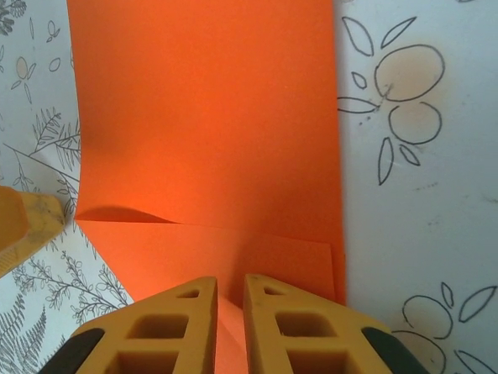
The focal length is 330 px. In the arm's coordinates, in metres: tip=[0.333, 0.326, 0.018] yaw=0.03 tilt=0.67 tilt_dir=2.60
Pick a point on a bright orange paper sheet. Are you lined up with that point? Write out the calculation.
Bright orange paper sheet: pixel (204, 67)
Where the gripper would land if lowered straight down: (237, 288)
Error right in the image ~ -0.010 m
Error up in the image ~ 0.063 m
Image right, in the arm's axes = (cos(yaw), sin(yaw)) = (cos(0.03), sin(0.03)) = (1.000, 0.030)
Image up, in the arm's axes = (-sin(yaw), cos(yaw)) = (-0.030, 1.000)
Move = error right * image right + error up * image up = -0.010 * (1.000, 0.030) + 0.063 * (-0.030, 1.000) = (-0.012, 0.063) m
New position = tip + move = (0.333, 0.326) + (-0.012, 0.063) = (0.321, 0.389) m
Length of the move = sqrt((-0.012)**2 + 0.063**2) = 0.064 m
Lined up (within 0.02 m)? 0.064 >= 0.02, so no
